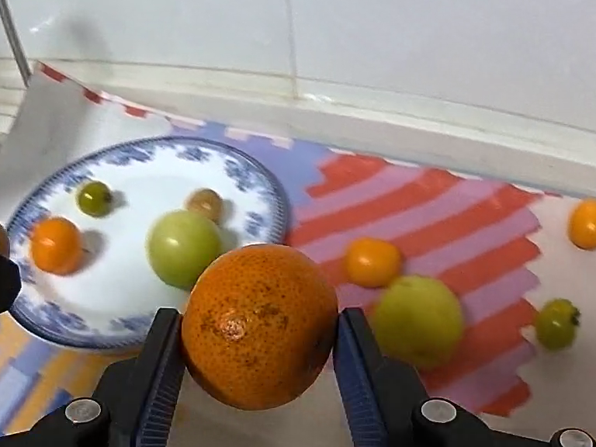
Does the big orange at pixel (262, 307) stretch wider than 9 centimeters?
No.

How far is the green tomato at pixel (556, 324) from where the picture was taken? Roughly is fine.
About 22 centimeters.

